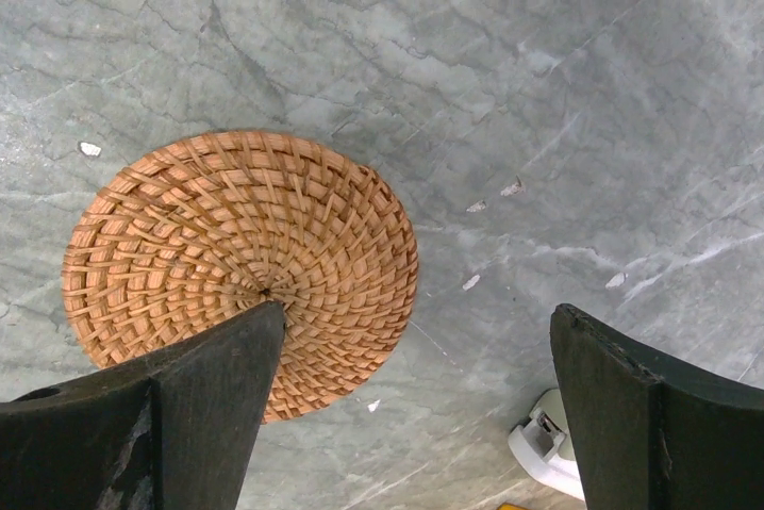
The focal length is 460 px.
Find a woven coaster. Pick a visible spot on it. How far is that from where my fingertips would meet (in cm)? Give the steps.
Where the fingertips would meet: pixel (416, 311), depth: about 14.9 cm
Woven coaster: pixel (245, 218), depth: about 13.8 cm
Forward = object depth - fingertip depth = 13.8 - 14.9 = -1.1 cm
Right of the fingertips: about -5.1 cm
Down from the fingertips: about -2.9 cm
Total distance = sqrt(forward^2 + right^2 + down^2) = sqrt((-1.1)^2 + (-5.1)^2 + (-2.9)^2) = 6.0 cm
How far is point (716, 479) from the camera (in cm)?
6.2
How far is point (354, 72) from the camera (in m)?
0.14
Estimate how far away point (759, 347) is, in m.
0.28
